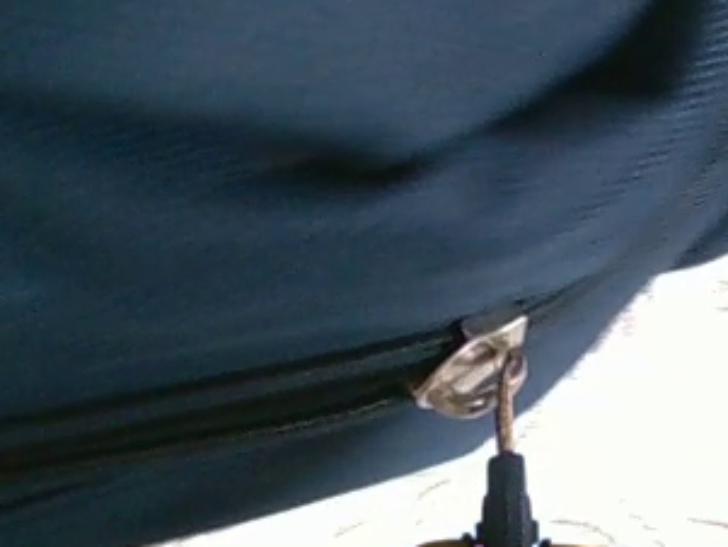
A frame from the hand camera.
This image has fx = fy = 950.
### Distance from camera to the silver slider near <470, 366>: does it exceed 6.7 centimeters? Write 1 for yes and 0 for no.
1

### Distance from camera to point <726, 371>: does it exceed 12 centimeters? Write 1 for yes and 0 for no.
1

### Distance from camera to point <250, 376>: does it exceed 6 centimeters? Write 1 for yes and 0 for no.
1

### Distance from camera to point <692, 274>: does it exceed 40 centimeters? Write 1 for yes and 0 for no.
0

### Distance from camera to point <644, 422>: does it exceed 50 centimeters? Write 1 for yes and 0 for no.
0

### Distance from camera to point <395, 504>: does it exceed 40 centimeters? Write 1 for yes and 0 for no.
0

